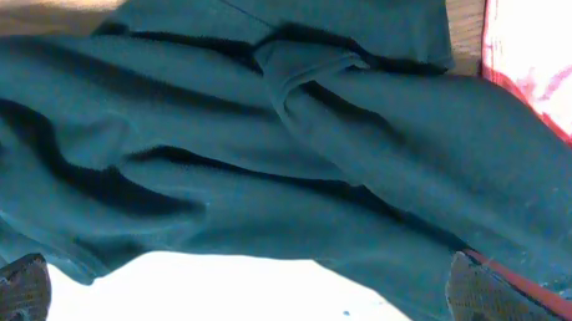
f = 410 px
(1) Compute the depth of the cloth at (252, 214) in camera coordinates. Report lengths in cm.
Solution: 28.0
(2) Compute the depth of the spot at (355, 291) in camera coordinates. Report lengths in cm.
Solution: 32.4
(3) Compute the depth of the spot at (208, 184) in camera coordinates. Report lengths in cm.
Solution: 26.1
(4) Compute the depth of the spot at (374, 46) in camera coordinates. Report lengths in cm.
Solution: 26.5
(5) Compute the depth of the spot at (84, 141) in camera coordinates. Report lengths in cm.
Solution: 22.8
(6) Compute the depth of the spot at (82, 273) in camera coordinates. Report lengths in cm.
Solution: 24.5
